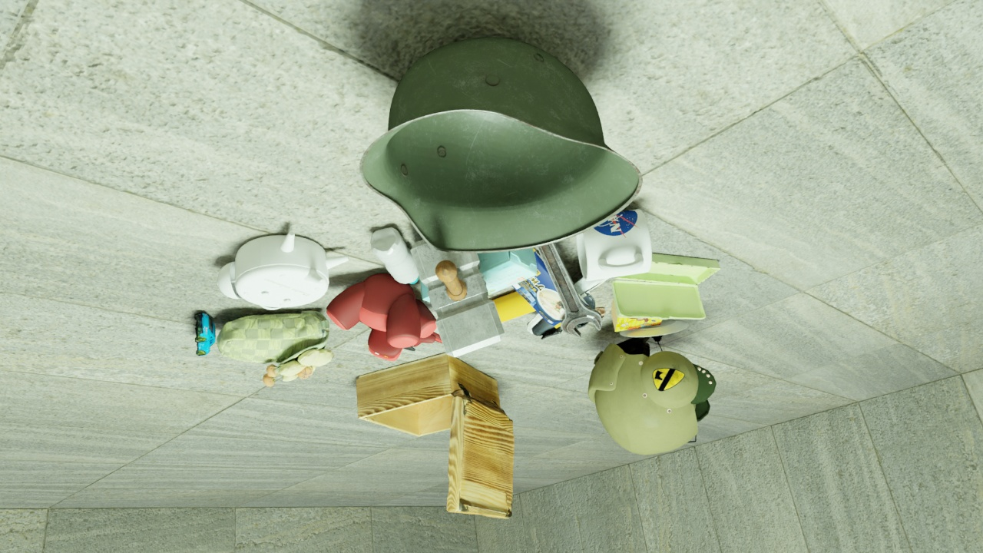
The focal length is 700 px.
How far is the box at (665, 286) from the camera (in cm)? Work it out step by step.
Endpoints: (617, 310), (718, 263)
Physical span ~ 18.9 cm
Apparent span = sqrt((718 - 617)**2 + (310 - 263)**2) = 111 px
Distance = focal length * physical span / apparent span = 700 * 18.9 / 111 = 119.2 cm
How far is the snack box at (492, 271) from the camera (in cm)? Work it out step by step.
Endpoints: (419, 282), (538, 269)
Physical span ~ 18.2 cm
Apparent span = sqrt((538 - 419)**2 + (282 - 269)**2) = 120 px
Distance = focal length * physical span / apparent span = 700 * 18.2 / 120 = 106.2 cm
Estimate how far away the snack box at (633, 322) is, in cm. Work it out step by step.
Endpoints: (612, 304), (661, 323)
Physical span ~ 9.9 cm
Apparent span = sqrt((661 - 612)**2 + (323 - 304)**2) = 53 px
Distance = focal length * physical span / apparent span = 700 * 9.9 / 53 = 130.8 cm
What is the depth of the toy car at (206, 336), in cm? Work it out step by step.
Endpoints: (204, 311), (204, 355)
Physical span ~ 7.2 cm
Apparent span = 355 - 311 = 44 px
Distance = focal length * physical span / apparent span = 700 * 7.2 / 44 = 114.5 cm
